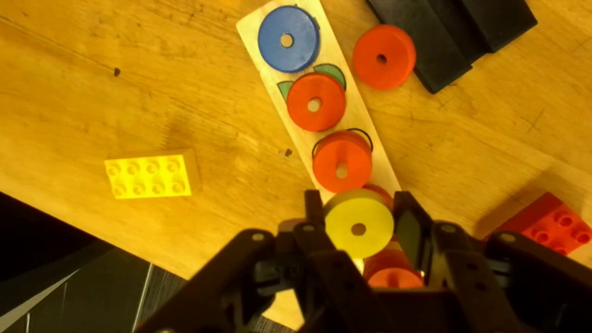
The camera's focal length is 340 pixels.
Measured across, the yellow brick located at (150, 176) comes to 0.034m.
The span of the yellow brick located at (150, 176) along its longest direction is 0.066m.
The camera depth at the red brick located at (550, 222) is 0.213m.
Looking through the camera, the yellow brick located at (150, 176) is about 0.248m away.
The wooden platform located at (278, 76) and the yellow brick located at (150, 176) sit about 0.119m from each other.
